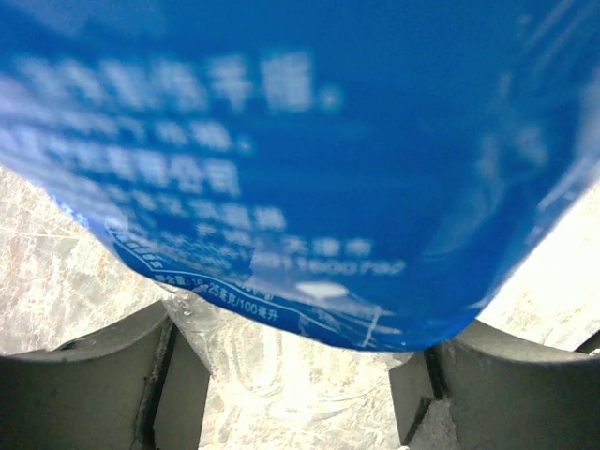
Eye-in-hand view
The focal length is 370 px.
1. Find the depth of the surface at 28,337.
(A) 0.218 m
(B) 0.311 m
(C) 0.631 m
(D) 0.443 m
B
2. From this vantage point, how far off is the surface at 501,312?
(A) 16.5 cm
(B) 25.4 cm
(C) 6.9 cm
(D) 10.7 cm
B
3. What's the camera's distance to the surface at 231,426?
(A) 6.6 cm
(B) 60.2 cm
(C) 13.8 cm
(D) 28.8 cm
D
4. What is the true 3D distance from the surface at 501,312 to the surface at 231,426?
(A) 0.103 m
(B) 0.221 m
B
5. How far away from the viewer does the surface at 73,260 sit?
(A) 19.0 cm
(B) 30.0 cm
B
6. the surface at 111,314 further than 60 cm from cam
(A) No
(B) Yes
A
